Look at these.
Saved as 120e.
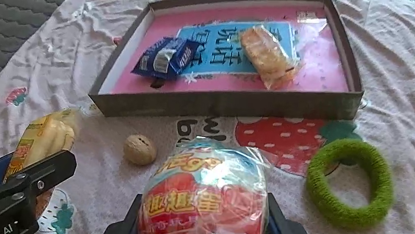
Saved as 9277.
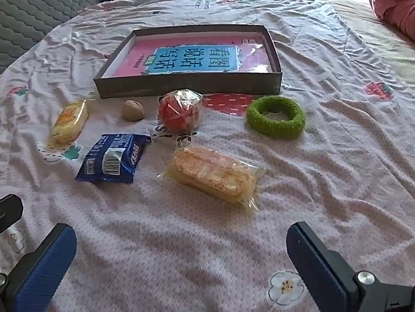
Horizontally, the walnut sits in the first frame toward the left.
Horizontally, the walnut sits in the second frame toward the left.
